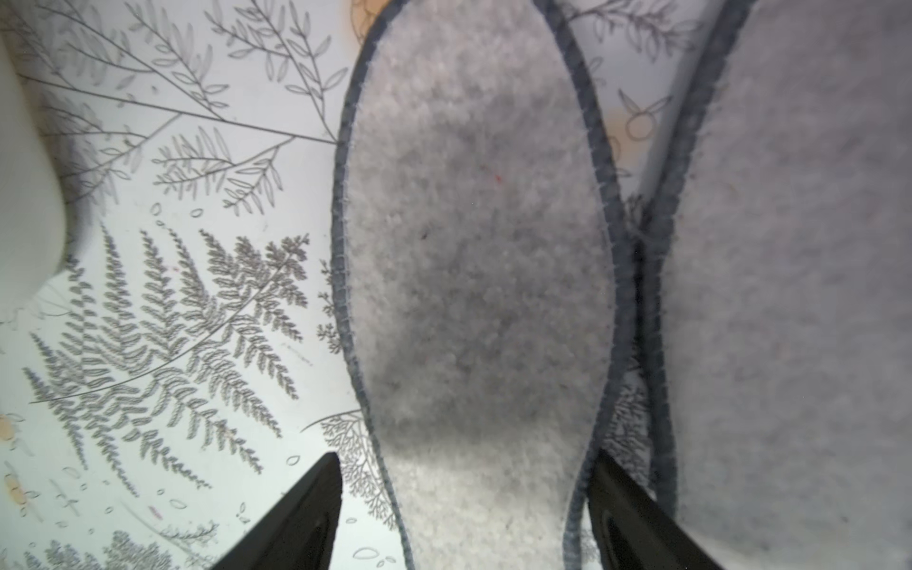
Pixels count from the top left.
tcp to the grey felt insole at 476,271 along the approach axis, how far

1.5 centimetres.

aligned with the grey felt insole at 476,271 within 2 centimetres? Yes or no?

No.

